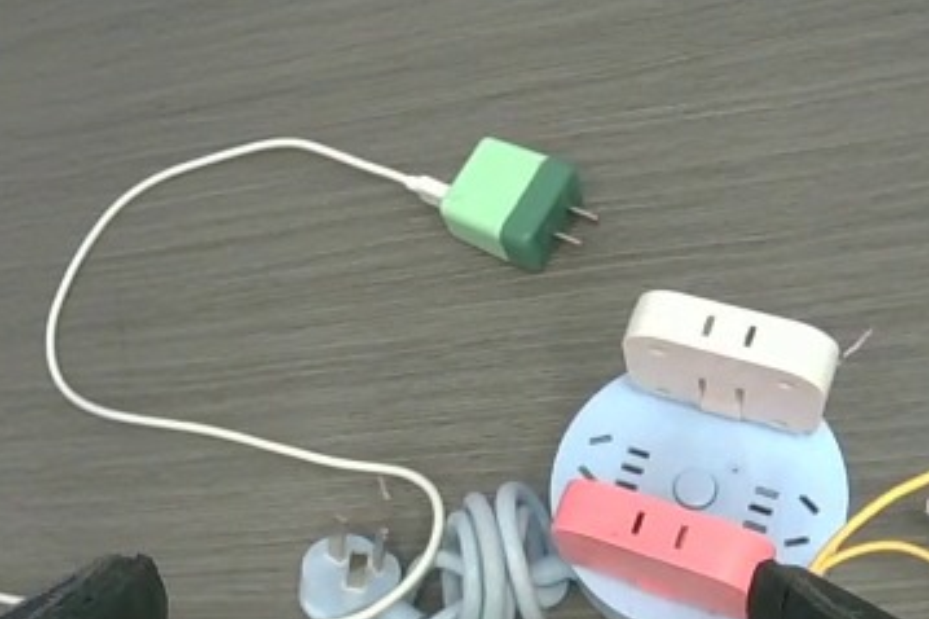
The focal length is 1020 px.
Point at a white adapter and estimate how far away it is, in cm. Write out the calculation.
Pixel: (725, 361)
Edge pixels: (624, 336), (828, 385)
Span in the image = √((828 − 624)² + (385 − 336)²) = 210 px
Physical span ≈ 6.2 cm
Distance from the camera = focal length × physical span ÷ span in the image = 1020 × 6.2 ÷ 210 = 30.1 cm
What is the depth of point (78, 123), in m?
0.51
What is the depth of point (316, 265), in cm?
44.7
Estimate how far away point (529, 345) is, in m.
0.41
